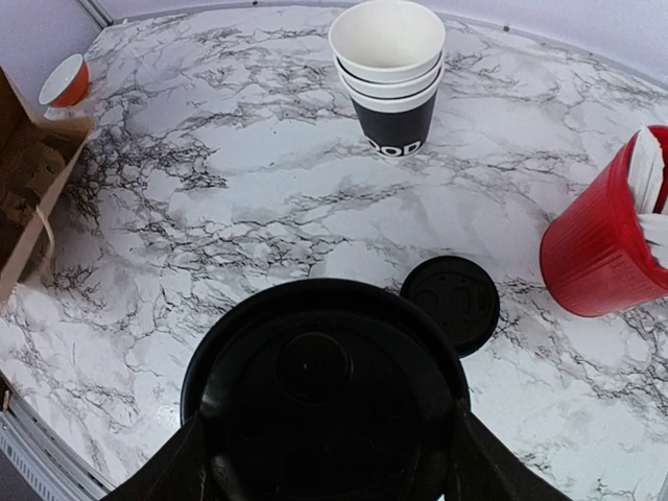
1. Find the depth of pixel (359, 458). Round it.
3 inches
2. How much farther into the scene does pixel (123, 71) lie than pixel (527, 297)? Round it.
9 inches
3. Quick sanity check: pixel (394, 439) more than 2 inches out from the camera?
yes
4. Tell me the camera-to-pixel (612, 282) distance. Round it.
7 inches
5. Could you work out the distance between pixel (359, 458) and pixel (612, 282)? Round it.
9 inches
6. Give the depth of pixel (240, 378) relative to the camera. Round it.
3 inches
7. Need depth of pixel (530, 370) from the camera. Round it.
11 inches
